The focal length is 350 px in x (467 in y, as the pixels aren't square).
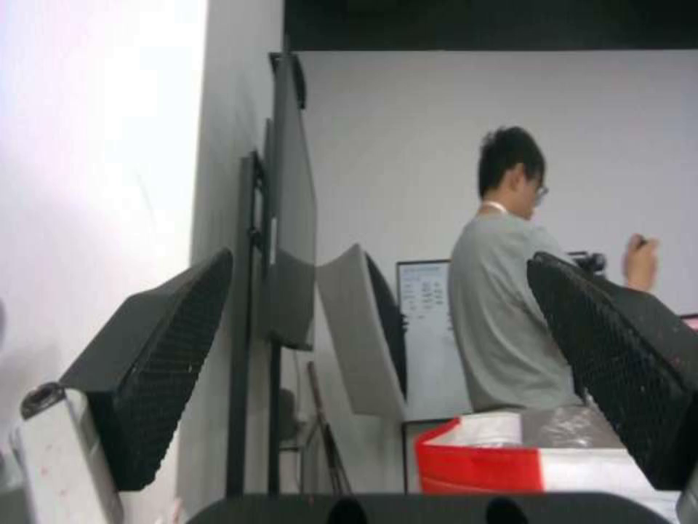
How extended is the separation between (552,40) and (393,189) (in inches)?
79.03

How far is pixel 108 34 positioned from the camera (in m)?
0.93

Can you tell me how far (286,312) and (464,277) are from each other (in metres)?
0.57

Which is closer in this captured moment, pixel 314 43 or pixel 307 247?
pixel 307 247

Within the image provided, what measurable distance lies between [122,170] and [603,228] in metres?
3.62

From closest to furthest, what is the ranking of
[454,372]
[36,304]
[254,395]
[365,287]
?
[36,304], [254,395], [365,287], [454,372]

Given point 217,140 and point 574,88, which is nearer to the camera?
point 217,140

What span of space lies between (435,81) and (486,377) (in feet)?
9.21

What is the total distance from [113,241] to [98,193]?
10.3 centimetres

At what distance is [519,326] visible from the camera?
3.280ft

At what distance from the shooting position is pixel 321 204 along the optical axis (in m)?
3.14

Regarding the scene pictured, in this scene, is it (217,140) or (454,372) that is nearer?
(217,140)

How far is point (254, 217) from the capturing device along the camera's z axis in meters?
0.99

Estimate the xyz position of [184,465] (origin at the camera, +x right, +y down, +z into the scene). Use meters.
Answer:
(-0.379, 0.352, 0.806)

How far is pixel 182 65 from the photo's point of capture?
92.5cm

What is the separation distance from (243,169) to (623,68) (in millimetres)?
4024

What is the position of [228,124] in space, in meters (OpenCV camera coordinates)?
(-0.382, -0.325, 1.113)

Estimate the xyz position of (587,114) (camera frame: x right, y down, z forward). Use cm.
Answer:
(226.9, -104.4, 332.0)

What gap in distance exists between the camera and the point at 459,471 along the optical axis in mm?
285

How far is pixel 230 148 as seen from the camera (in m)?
1.13

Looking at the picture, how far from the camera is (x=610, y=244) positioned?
3.09 metres

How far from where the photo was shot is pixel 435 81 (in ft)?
10.99

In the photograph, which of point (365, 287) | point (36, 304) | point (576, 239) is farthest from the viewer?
point (576, 239)
